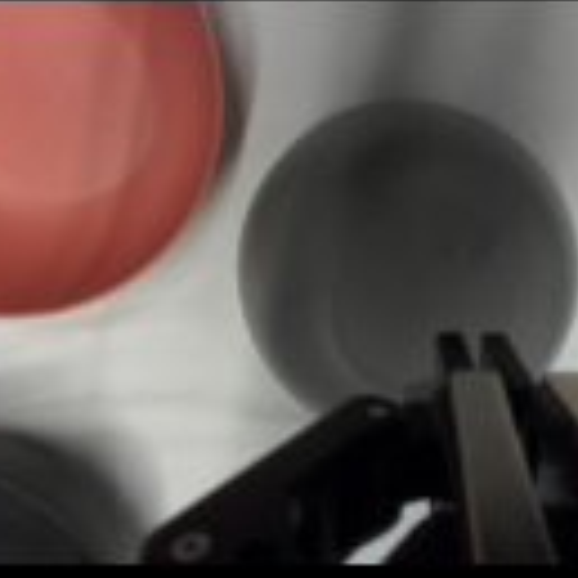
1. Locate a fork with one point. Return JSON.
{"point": null}
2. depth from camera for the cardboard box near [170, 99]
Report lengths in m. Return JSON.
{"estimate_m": null}
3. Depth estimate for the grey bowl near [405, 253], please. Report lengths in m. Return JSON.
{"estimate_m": 0.211}
